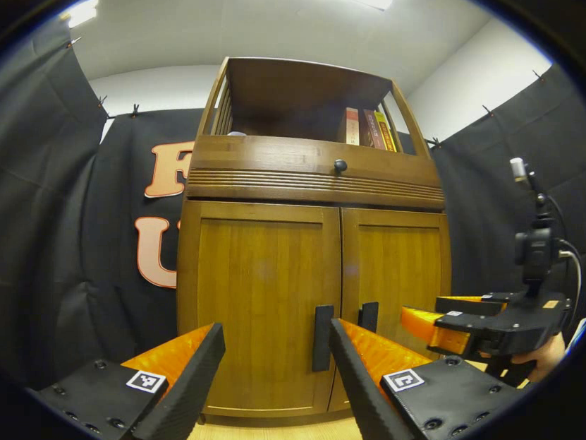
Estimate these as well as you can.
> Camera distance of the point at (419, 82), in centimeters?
168.1 cm
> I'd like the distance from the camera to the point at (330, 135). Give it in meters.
0.896 m
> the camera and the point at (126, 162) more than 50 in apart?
No
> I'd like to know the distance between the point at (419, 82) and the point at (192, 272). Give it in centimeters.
267.8 cm
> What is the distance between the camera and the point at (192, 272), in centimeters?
32.6 cm
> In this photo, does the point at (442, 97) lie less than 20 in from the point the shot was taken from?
No
